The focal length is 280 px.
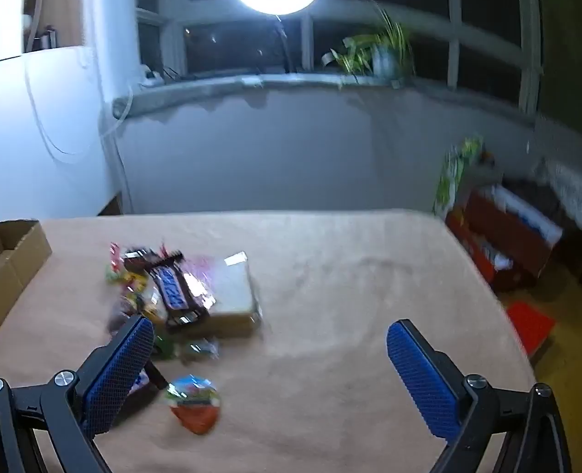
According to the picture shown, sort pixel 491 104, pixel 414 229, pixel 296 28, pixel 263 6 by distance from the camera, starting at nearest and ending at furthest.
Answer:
pixel 414 229 < pixel 263 6 < pixel 491 104 < pixel 296 28

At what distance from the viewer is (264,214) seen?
18.24 inches

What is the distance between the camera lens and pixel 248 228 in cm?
41.8

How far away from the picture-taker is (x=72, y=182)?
1.893ft

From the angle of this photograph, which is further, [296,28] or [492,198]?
[296,28]

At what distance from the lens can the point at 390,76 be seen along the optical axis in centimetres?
66.7

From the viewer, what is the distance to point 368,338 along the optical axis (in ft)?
0.852

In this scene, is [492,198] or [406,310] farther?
[492,198]

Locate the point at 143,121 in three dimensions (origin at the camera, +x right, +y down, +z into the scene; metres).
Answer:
(-0.432, -0.346, 0.711)

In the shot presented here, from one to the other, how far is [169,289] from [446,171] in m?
0.908

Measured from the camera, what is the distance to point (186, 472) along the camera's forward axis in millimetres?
147

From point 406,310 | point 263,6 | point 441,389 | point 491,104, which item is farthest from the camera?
point 491,104

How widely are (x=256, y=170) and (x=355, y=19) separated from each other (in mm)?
1091

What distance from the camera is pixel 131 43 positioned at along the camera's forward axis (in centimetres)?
75.1

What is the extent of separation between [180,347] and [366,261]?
243 mm

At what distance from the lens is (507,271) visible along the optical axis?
0.559 metres

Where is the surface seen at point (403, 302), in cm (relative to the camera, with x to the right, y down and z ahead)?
(12.8, 7.3, 29.6)

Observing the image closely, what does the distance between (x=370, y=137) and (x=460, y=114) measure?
1.064 feet

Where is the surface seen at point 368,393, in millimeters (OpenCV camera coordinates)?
(69, 134, 210)

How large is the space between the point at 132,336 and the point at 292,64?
0.810 meters

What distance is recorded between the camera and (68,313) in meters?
0.265

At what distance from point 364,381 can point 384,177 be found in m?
0.731

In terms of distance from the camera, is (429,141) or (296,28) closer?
(429,141)
